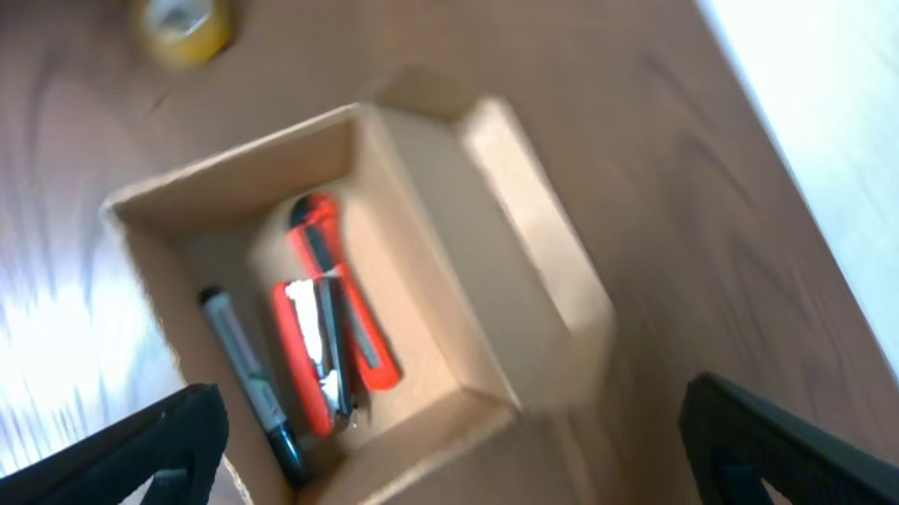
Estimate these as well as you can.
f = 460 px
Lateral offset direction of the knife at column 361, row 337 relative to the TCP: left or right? left
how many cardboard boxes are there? just one
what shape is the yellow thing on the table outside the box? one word round
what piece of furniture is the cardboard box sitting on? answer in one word table
